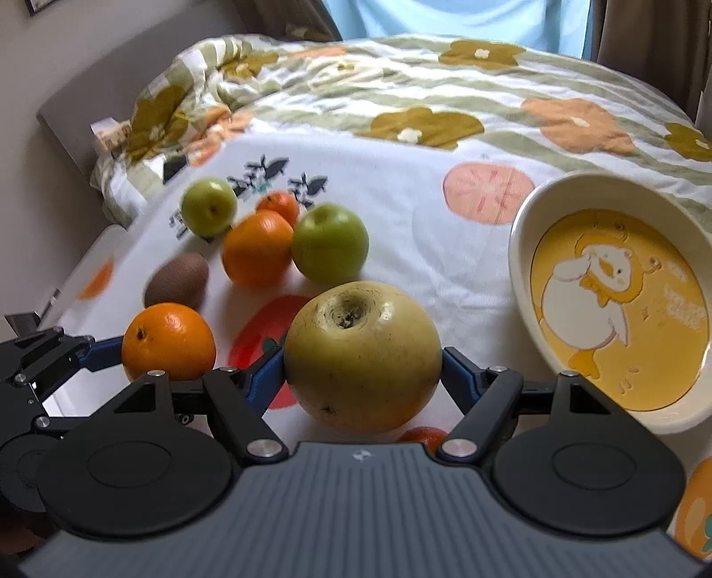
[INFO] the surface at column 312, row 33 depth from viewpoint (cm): 133.1
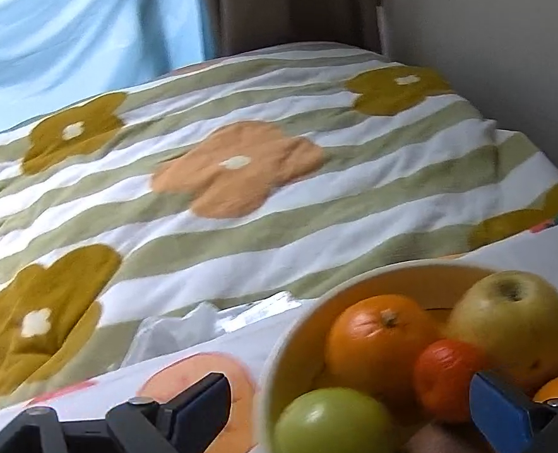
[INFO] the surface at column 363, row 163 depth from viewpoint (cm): 75.9
